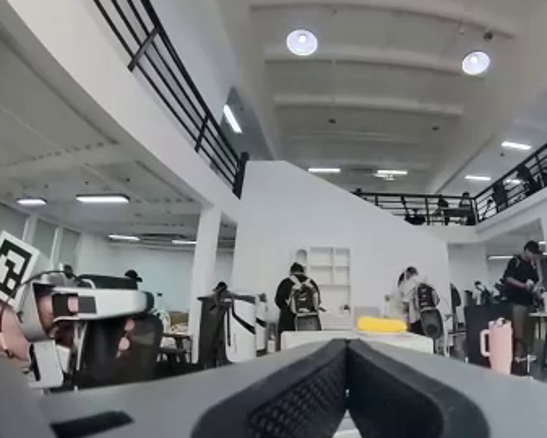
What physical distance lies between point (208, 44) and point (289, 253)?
3.984 m

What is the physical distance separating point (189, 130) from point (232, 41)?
2.099 metres

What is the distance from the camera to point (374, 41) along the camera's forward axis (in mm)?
4469

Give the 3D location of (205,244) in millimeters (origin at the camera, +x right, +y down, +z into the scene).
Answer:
(-1067, 387, 3892)

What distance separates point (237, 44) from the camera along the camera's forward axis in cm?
424.6

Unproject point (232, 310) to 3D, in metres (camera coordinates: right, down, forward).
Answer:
(-0.548, 1.159, 3.098)

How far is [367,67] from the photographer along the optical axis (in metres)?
5.160

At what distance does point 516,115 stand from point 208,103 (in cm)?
674.1

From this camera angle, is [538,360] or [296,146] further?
[296,146]

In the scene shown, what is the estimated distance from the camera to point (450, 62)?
4230mm

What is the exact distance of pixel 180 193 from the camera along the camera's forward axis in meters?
4.418

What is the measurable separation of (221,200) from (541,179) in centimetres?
634.9

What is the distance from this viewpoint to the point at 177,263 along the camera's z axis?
7221mm

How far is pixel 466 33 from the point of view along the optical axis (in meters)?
3.388

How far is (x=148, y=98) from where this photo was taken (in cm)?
232.7

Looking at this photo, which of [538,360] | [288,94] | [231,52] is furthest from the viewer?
[288,94]

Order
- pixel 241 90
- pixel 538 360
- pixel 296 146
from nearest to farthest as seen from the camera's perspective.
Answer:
pixel 538 360, pixel 241 90, pixel 296 146

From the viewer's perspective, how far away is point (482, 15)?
279.0 centimetres

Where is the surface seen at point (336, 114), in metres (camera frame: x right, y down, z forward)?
(1.784, -3.179, 6.805)

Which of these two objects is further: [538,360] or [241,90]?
[241,90]

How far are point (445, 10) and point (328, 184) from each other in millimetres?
4349

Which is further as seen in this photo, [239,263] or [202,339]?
[239,263]

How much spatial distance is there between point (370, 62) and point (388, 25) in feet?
3.503
